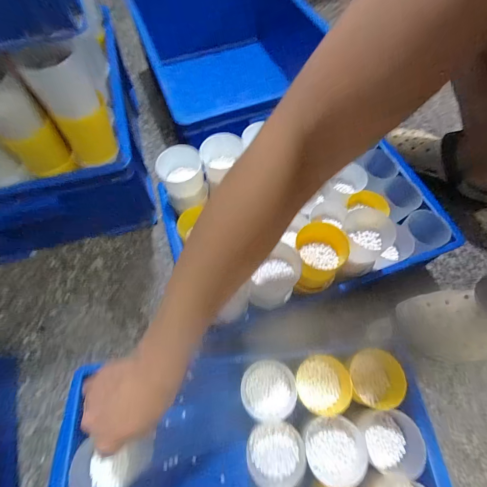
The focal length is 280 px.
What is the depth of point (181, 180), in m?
0.40
